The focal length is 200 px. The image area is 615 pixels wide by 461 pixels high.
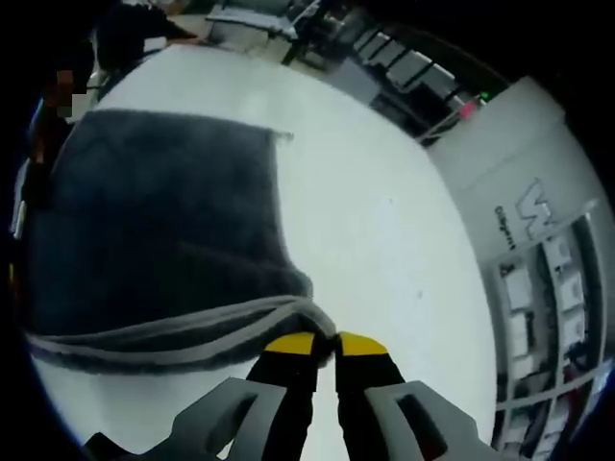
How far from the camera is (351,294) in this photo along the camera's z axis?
23.8 cm

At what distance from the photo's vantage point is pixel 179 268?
0.139m

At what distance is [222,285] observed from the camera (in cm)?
15.6

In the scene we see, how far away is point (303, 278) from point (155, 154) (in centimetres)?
22.2

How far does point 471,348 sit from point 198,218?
643 mm

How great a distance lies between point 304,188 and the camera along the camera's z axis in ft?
0.886

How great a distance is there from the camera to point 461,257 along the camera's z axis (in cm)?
54.1

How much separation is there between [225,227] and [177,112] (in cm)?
20.7

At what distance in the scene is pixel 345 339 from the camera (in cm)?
9.8

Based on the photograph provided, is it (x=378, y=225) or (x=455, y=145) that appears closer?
(x=378, y=225)

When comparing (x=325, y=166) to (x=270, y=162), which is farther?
(x=325, y=166)

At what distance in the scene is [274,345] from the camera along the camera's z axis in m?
0.086

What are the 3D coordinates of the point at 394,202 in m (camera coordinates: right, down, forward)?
(0.154, -0.078, 0.401)

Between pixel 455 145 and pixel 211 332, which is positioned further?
pixel 455 145

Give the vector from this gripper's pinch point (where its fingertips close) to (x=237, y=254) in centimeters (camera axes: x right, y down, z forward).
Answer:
(-8.7, -4.1, 4.8)

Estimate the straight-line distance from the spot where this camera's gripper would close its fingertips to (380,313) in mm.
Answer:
146

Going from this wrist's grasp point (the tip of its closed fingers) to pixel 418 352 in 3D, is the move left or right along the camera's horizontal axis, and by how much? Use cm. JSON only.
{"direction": "right", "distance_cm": 14.4}

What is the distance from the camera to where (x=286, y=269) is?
0.200 metres

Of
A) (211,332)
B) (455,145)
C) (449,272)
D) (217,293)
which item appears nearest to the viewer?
(211,332)

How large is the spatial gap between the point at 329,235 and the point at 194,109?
285 millimetres

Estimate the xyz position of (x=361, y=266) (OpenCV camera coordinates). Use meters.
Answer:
(0.055, 0.036, 0.267)

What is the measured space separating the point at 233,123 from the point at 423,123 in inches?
102.28

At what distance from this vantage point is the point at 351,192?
0.326 meters

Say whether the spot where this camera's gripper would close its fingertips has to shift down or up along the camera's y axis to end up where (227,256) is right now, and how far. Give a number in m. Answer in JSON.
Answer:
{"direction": "up", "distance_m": 0.040}

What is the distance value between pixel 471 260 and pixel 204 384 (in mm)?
820

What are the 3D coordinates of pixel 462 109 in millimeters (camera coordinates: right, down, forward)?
(1718, -1578, 1629)

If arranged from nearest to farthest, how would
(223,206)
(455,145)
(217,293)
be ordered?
(217,293)
(223,206)
(455,145)
